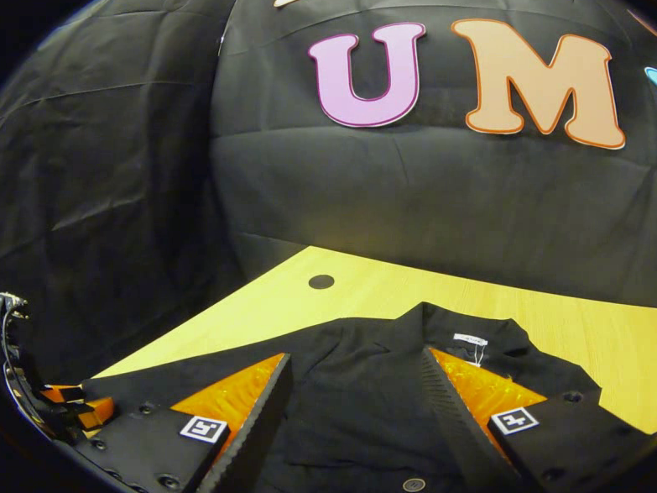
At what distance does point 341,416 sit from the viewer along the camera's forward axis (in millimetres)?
263

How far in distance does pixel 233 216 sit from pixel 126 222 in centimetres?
39.1

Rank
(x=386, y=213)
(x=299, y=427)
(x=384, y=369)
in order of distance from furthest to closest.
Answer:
1. (x=386, y=213)
2. (x=384, y=369)
3. (x=299, y=427)

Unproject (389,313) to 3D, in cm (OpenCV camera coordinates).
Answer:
(10.6, 13.1, 46.0)

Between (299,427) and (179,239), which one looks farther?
(179,239)

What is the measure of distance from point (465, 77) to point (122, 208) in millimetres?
987

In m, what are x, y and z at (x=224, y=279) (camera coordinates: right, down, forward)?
(-0.420, 0.142, 1.054)

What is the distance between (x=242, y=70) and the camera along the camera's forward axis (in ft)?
2.215

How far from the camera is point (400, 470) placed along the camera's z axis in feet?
0.587

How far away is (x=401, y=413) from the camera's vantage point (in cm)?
25.4

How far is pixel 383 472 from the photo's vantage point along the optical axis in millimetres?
181

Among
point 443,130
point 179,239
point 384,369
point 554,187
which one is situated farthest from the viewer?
point 179,239

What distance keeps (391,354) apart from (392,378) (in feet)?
0.146

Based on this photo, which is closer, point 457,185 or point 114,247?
point 457,185

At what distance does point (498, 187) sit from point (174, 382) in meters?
0.683

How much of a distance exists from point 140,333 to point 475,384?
3.293 ft

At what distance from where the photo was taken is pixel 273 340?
40.4 cm

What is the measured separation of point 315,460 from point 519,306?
1.469ft

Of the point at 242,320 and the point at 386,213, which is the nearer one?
the point at 242,320

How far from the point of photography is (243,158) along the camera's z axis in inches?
31.81

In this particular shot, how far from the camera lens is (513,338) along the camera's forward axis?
30.8 centimetres

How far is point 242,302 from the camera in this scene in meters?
0.526

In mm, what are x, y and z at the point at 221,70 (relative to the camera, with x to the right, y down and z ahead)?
(-375, -681, 711)
